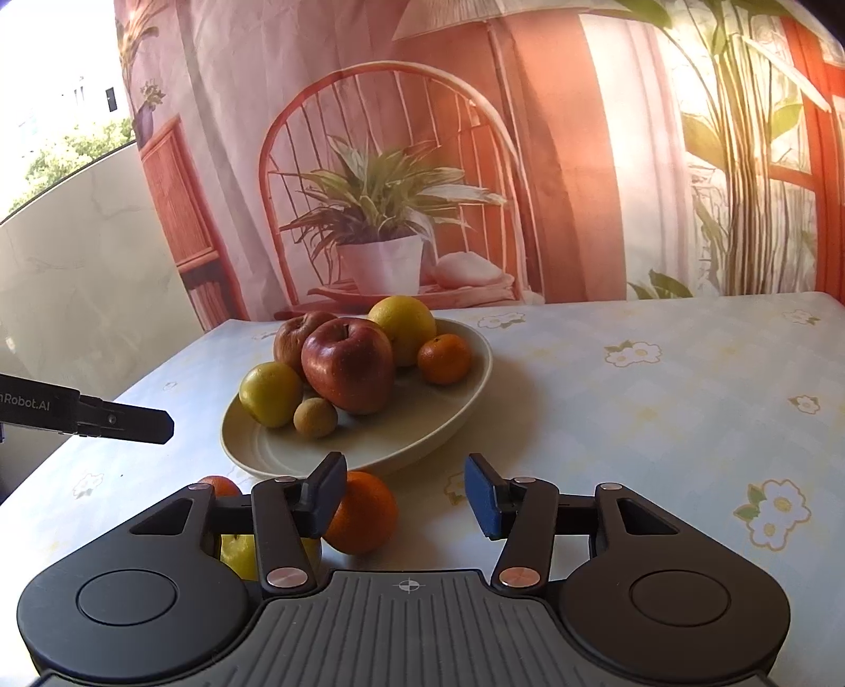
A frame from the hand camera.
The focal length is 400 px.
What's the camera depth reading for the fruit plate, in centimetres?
I'd say 24.8 centimeters.
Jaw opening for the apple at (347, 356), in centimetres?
Looks like 6.0 centimeters.
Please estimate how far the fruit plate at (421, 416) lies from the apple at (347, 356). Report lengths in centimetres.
Best guess: 5.9 centimeters.
